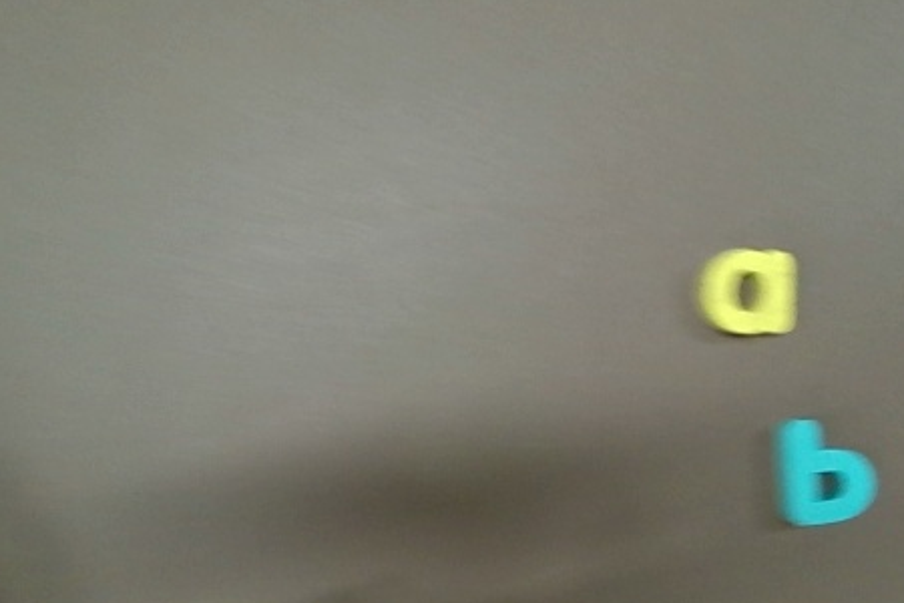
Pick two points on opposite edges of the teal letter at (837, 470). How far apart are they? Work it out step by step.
Actual size ≈ 2.9 cm
Endpoints: (777, 474), (874, 468)
Apparent size = √((874 − 777)² + (474 − 468)²) = 97 px
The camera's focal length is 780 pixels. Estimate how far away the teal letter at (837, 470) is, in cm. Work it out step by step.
Distance = focal length × actual size ÷ apparent size = 780 × 2.9 ÷ 97 = 23.3 cm
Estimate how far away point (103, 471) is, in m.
0.220
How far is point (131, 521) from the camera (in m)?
0.221
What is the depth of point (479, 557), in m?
0.229
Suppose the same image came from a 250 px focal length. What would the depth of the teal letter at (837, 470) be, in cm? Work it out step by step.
Distance = focal length × actual size ÷ apparent size = 250 × 2.9 ÷ 97 = 7.5 cm
